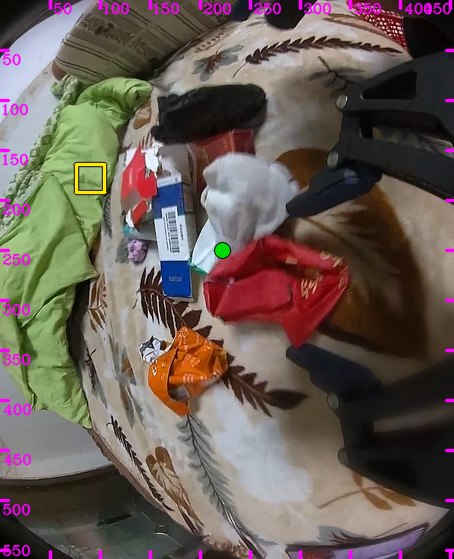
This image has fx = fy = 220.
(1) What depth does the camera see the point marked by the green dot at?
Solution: Around 0.147 meters
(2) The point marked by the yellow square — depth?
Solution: Around 0.420 meters
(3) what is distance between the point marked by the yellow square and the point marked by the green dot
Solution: Around 0.516 meters
